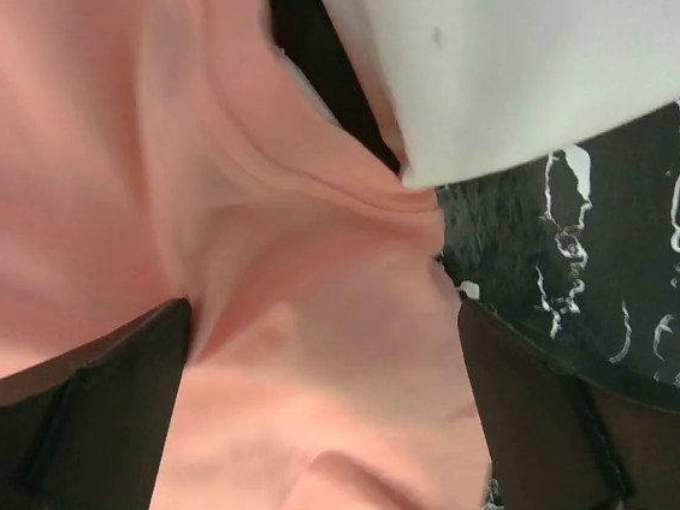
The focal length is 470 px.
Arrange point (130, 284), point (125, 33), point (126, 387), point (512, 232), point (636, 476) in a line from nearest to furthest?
point (636, 476) → point (126, 387) → point (125, 33) → point (130, 284) → point (512, 232)

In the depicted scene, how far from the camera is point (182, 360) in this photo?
0.141 metres

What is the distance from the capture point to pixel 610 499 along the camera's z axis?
0.073m

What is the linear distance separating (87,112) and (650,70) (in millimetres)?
181

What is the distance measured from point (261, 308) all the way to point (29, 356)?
0.265 feet

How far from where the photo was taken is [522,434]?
0.103m

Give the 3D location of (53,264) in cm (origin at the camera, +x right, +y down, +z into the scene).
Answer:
(-9.8, 0.3, 15.8)

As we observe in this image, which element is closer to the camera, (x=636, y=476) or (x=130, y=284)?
(x=636, y=476)

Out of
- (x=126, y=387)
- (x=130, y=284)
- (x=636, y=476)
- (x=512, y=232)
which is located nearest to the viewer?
(x=636, y=476)

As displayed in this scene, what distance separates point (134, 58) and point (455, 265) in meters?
0.154

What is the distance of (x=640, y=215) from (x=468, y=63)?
0.116 m

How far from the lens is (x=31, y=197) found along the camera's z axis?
15.4cm

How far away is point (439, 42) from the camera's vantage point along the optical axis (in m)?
0.147

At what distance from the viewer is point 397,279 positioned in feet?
0.562

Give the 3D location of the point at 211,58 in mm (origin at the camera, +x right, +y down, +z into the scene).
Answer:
(-40, -61, 144)

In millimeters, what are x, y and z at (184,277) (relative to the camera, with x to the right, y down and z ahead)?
(-53, 8, 160)

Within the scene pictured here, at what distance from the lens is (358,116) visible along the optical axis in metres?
0.181

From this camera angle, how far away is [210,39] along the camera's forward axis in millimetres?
143

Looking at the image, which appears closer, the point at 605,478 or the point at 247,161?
the point at 605,478

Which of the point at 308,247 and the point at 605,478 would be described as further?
the point at 308,247

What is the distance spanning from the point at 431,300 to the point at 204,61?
0.370 feet

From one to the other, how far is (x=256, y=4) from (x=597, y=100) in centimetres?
11.4

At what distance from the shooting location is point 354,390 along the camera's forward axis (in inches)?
6.99
